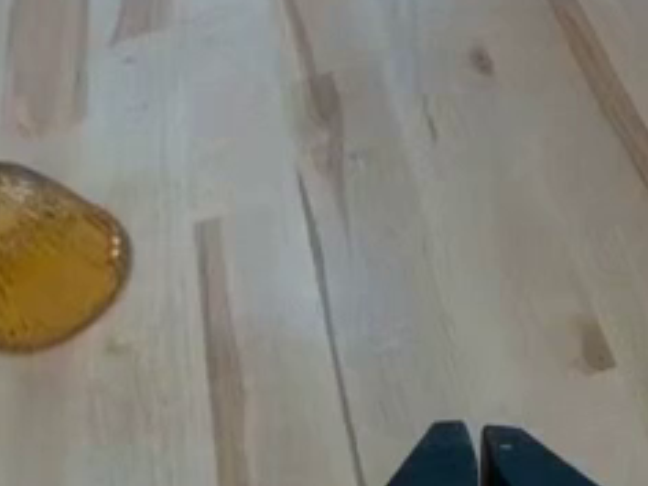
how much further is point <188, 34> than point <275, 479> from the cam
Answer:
Estimated 0.157 meters.
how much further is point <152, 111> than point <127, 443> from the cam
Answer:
Estimated 0.106 meters.
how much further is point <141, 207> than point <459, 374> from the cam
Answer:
Estimated 0.086 meters.
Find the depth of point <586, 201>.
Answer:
Roughly 0.313 meters.
